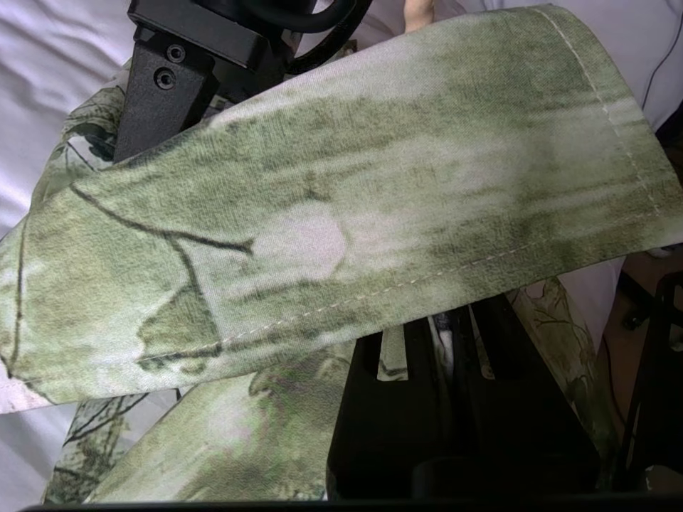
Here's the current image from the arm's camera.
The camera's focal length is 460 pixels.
Q: how far is pixel x=643, y=422 from pixel x=206, y=36 in real life
A: 0.371 m B: 0.806 m
A: A
Q: I'd like the distance from the camera to pixel x=202, y=71.
A: 0.254 m B: 0.173 m C: 0.547 m D: 0.373 m
A: B
Q: depth of pixel x=45, y=488
A: 0.085 m B: 0.197 m C: 0.130 m D: 0.300 m
A: B
Q: Give the depth of pixel x=576, y=369 relative to the camera.
A: 0.326 m B: 0.207 m
A: A
Q: How far off is pixel x=102, y=473 from whoever took this picture?
A: 0.096 m B: 0.046 m C: 0.197 m D: 0.022 m
A: C
Q: checking depth order, pixel x=643, y=422 or pixel x=206, y=36 nearer the camera?
A: pixel x=643, y=422 B: pixel x=206, y=36
A: B
Q: Depth estimate for pixel x=87, y=86, please.
A: 0.320 m B: 0.157 m C: 0.652 m
A: A
